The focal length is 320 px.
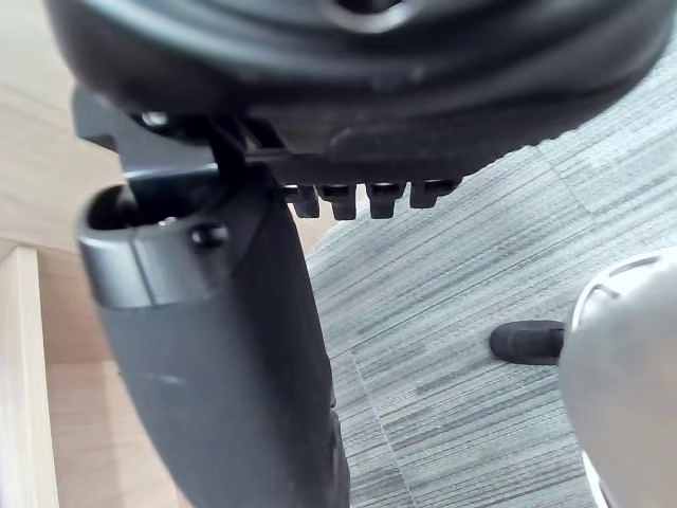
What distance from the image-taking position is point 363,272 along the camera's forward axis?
0.69 metres

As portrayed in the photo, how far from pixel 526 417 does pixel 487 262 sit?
26.2cm

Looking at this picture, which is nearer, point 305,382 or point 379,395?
point 305,382

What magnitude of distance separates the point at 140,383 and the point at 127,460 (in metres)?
0.78

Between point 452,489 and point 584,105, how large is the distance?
2.167 ft

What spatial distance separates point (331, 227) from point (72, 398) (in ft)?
1.96

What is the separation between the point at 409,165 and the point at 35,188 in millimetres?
399

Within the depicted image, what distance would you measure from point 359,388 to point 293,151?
647 mm

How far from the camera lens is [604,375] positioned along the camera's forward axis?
0.18m

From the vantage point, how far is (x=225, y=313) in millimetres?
50

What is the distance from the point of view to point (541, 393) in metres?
0.52

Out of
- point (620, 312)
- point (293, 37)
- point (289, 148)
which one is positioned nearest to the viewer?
point (293, 37)

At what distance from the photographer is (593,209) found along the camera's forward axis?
0.53 meters

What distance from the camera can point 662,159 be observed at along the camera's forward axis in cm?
50.6

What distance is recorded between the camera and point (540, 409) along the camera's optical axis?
513 mm

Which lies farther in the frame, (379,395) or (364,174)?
(379,395)

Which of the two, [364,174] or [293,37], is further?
[364,174]

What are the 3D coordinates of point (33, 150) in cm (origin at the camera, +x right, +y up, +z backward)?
(-28.2, 9.6, -28.2)

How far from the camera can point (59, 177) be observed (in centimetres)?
31.3

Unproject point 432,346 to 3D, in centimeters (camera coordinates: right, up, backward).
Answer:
(16.3, -16.7, -59.9)

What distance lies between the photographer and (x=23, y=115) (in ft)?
0.85

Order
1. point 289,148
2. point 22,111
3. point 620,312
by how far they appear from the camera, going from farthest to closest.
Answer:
point 22,111
point 620,312
point 289,148

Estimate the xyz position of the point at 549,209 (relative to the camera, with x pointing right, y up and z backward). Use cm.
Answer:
(35.9, 8.6, -56.2)
